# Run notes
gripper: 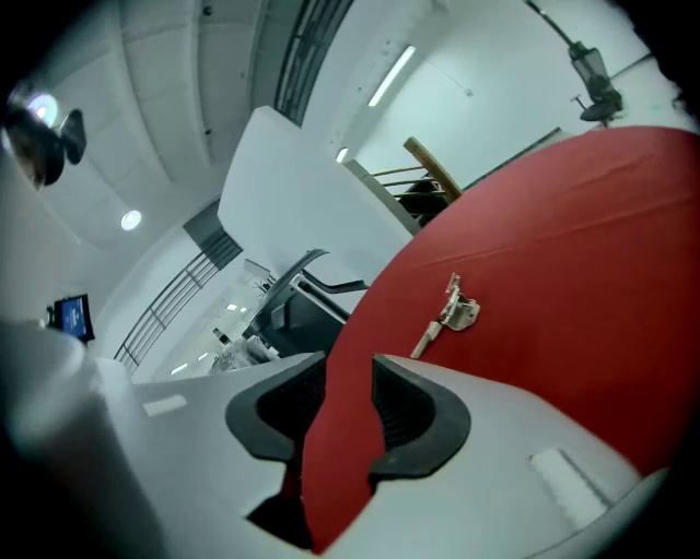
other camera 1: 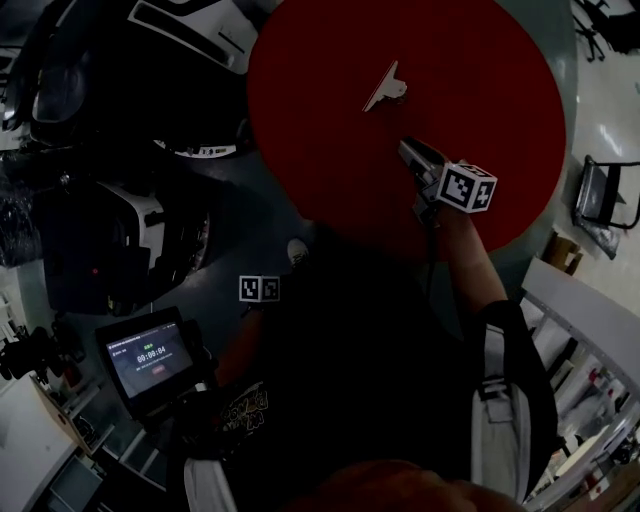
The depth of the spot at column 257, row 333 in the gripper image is 0.8 meters.
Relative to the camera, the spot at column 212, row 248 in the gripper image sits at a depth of 4.2 meters.
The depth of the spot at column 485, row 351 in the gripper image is 0.2 meters.
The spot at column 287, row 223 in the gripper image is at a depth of 1.5 meters.
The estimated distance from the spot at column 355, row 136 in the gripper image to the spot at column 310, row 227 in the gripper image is 3.1 meters.
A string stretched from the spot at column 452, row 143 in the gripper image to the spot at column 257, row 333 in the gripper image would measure 3.8 meters.
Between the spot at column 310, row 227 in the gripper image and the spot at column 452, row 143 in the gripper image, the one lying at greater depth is the spot at column 452, row 143 in the gripper image.
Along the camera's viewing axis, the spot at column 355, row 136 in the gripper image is 2.9 meters out.
